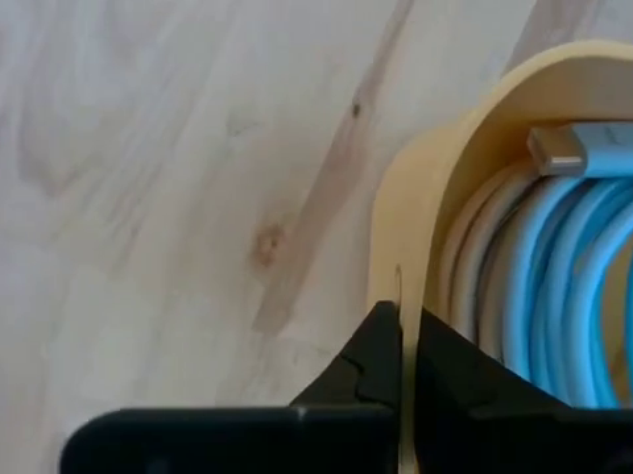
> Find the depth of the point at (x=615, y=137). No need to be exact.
0.11 m, roughly.
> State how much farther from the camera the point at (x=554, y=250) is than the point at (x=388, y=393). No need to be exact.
Roughly 0.05 m.
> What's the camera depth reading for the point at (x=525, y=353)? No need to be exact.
I'd say 0.11 m.
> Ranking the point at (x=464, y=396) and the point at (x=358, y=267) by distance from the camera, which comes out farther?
The point at (x=358, y=267) is the more distant one.
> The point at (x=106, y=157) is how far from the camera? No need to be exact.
0.14 m from the camera.
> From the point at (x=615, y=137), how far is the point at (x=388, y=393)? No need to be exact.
0.10 m
